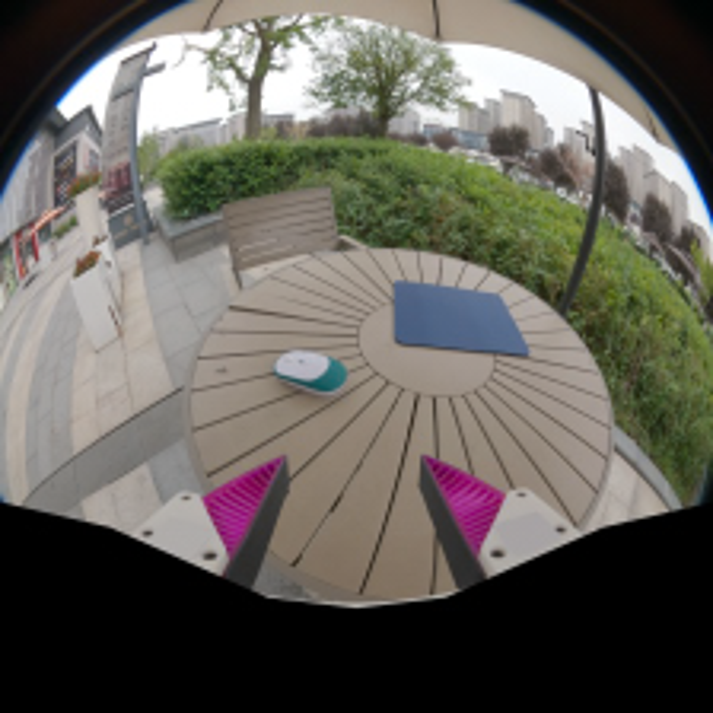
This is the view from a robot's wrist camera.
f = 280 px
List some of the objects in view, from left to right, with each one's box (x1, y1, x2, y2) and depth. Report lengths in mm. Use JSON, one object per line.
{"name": "wooden bench", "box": [223, 188, 366, 286], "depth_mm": 1004}
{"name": "white and teal mouse", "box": [274, 350, 347, 395], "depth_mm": 357}
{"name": "blue mouse pad", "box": [395, 280, 528, 356], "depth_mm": 500}

